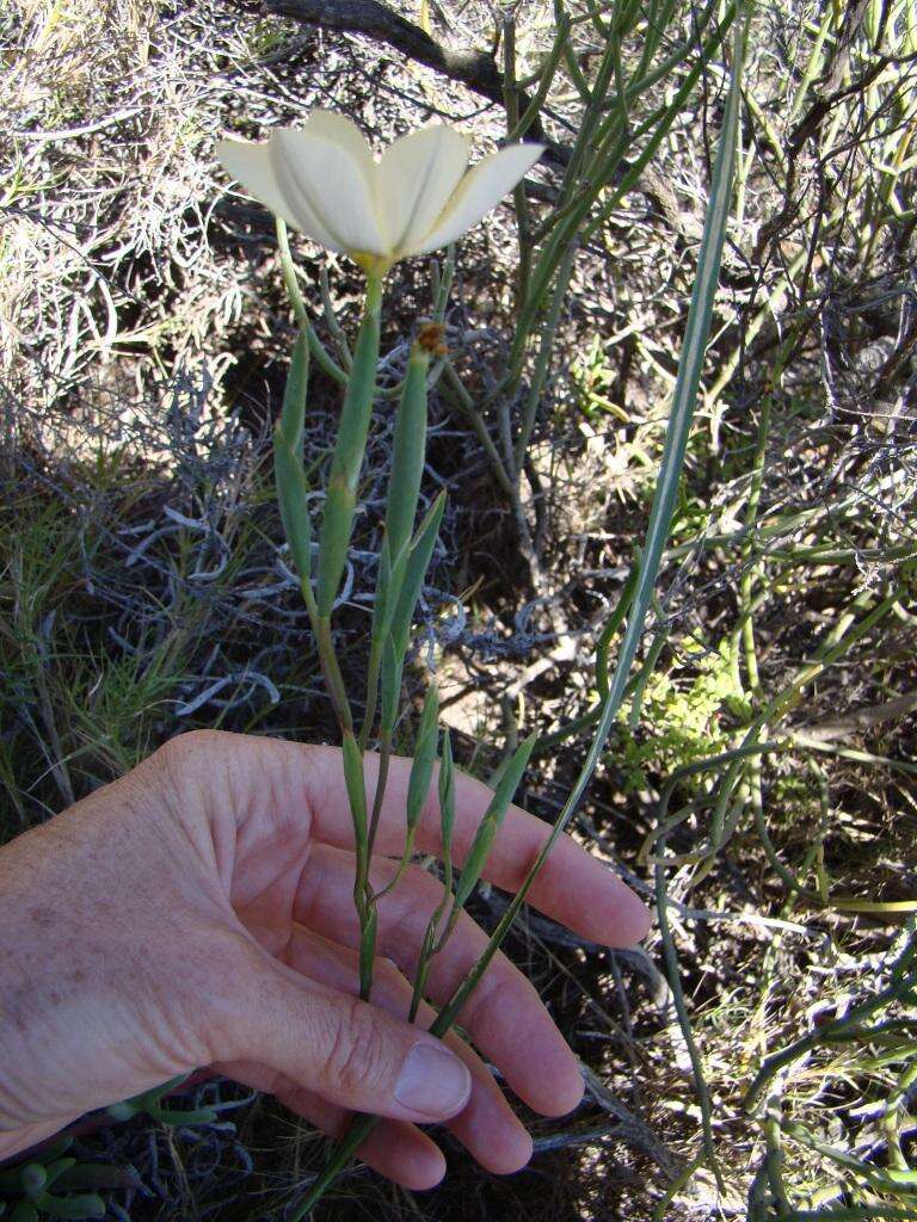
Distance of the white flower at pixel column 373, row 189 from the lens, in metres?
roughly 0.339 m
